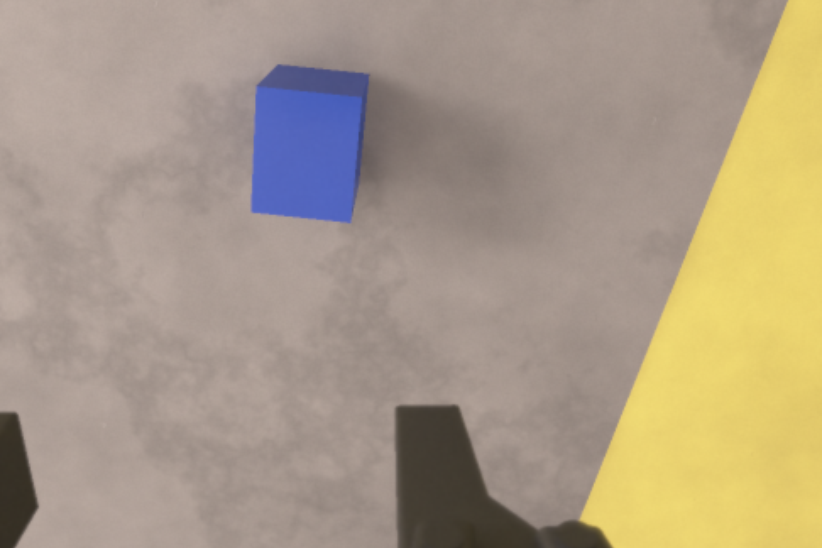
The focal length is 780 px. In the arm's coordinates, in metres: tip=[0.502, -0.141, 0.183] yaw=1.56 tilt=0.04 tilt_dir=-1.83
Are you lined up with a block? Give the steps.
Block: at (308, 142)
Where the gripper would land: (325, 158)
Error right in the picture ≈ -0.006 m
Error up in the picture ≈ 0.006 m
Picture right, in the arm's axes = (cos(yaw), sin(yaw)) = (cos(1.56), sin(1.56)) = (0.011, 1.000)
Picture up, in the arm's axes = (-sin(yaw), cos(yaw)) = (-1.000, 0.011)
Move = error right × picture right + error up × picture up = -0.006 × (0.011, 1.000) + 0.006 × (-1.000, 0.011) = (-0.006, -0.006) m
Goal = tip + move = (0.502, -0.141) + (-0.006, -0.006) = (0.496, -0.147) m
Distance to move = √((-0.006)² + (-0.006)²) = 0.008 m
Lined up (within 0.02 m)? 0.008 < 0.02, so yes
